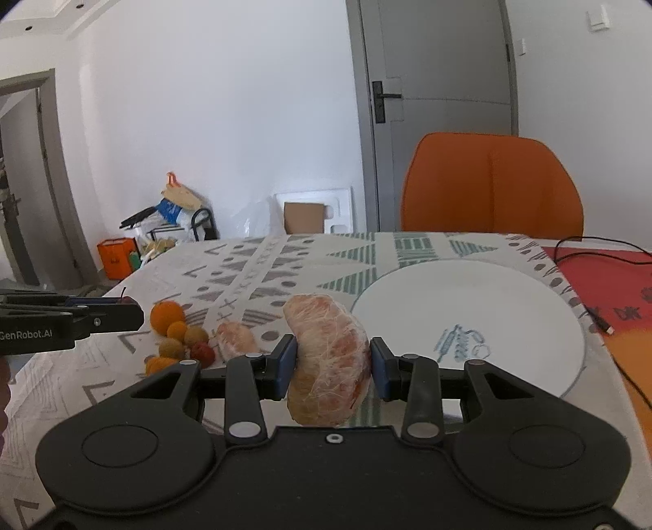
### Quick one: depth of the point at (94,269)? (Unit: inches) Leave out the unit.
83.5

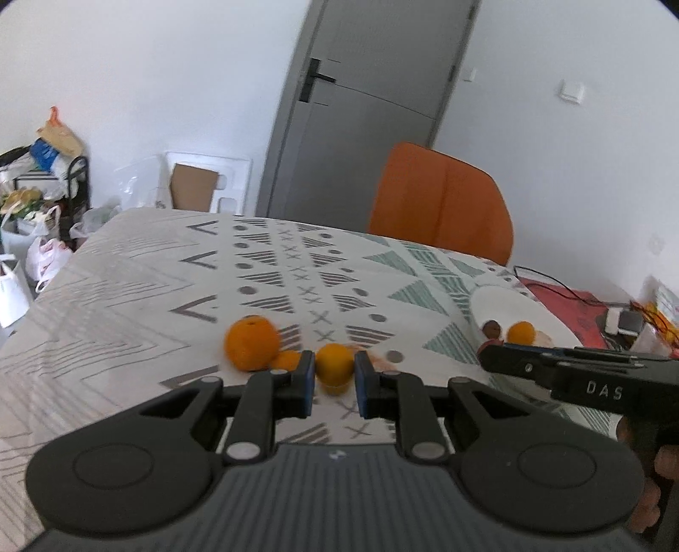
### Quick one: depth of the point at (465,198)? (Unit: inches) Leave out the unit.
32.5

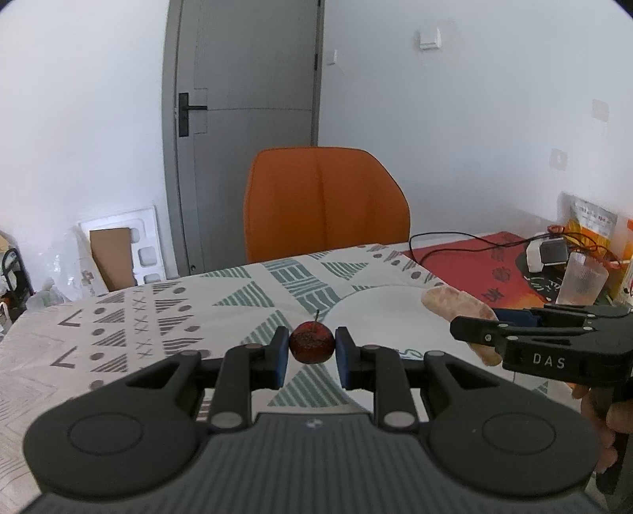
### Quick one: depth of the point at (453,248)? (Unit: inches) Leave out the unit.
23.4

